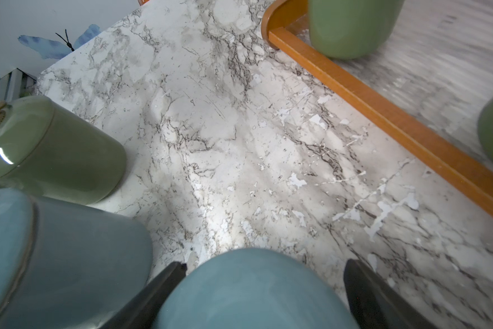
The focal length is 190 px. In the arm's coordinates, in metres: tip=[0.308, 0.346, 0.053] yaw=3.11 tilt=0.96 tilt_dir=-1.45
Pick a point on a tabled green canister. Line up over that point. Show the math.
Tabled green canister: at (351, 26)
Where the gripper would land: (281, 273)
Offset right in the image ~ 0.066 m
Offset up in the image ~ 0.156 m
Image right, in the arm's axes = (cos(yaw), sin(yaw)) = (cos(3.11), sin(3.11)) = (-1.000, 0.032)
Image up, in the arm's axes = (-sin(yaw), cos(yaw)) = (-0.032, -1.000)
Move = offset right * image right + offset up * image up = 0.066 * (-1.000, 0.032) + 0.156 * (-0.032, -1.000) = (-0.071, -0.154) m
Target = tip + move = (0.308, 0.346) + (-0.071, -0.154) = (0.237, 0.192) m
Distance to move = sqrt((-0.071)**2 + (-0.154)**2) = 0.170 m
Lined up to begin with (within 0.02 m)? 0.170 >= 0.02, so no
